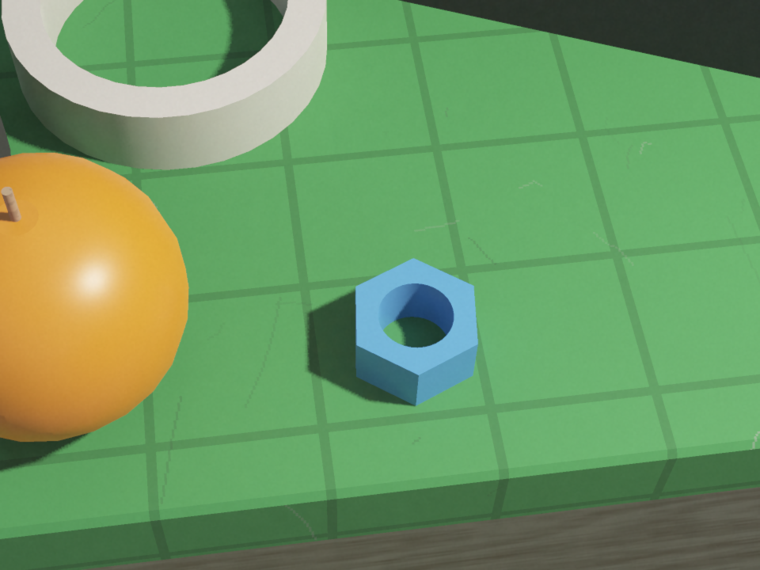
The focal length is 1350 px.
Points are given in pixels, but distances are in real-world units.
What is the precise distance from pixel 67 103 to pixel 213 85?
4.3cm

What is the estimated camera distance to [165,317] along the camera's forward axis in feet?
1.080

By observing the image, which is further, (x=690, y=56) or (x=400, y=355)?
(x=690, y=56)

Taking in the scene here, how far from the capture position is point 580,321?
1.256ft

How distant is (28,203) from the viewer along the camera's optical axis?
317 mm

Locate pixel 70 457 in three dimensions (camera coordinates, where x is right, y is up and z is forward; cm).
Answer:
(-8.1, -4.5, 35.6)

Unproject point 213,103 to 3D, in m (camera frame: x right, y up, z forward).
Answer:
(-0.048, 0.053, 0.393)

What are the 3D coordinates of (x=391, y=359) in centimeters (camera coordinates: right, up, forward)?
(0.3, -1.9, 35.5)

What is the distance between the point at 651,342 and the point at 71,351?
0.531ft

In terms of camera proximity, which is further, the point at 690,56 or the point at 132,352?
the point at 690,56

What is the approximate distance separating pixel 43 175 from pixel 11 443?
7.8 centimetres

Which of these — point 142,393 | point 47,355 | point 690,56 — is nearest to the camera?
point 47,355

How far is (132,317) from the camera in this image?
0.320 m

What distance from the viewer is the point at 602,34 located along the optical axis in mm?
439

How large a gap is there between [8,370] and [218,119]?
0.378 feet

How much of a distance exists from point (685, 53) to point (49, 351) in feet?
0.763

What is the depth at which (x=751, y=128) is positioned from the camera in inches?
16.69

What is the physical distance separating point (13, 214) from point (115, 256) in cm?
2.5

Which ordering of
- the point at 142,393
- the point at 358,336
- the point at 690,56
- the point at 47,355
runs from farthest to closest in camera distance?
the point at 690,56 > the point at 358,336 > the point at 142,393 > the point at 47,355

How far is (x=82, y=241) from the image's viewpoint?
315 mm

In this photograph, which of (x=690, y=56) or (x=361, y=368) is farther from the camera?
(x=690, y=56)

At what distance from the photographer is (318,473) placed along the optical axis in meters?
0.355

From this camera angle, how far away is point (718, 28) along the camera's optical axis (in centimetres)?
42.4
